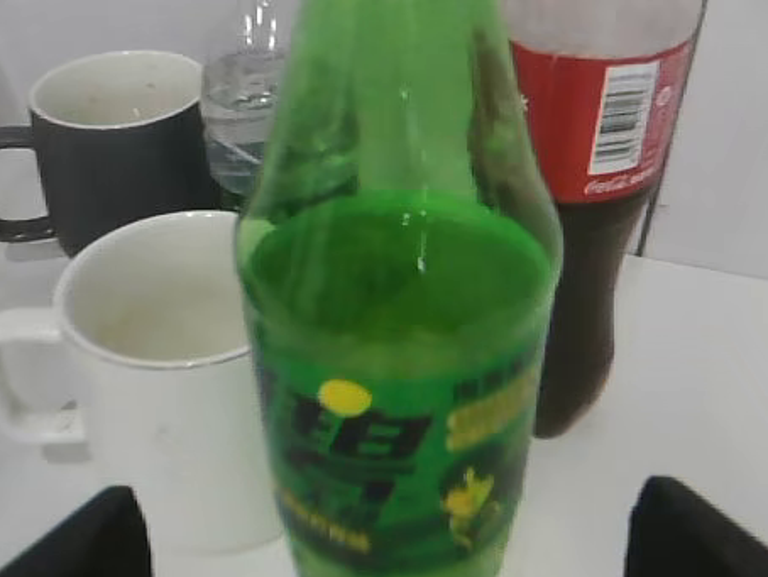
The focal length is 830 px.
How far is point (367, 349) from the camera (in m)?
0.141
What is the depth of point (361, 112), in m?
0.127
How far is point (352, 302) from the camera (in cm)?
13.8
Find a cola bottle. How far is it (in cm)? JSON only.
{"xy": [599, 63], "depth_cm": 23.9}
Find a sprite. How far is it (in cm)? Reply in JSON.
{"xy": [401, 232], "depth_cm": 13.6}
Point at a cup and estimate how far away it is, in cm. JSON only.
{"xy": [115, 134], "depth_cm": 35.7}
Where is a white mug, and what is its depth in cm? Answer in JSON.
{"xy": [146, 313], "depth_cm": 30.4}
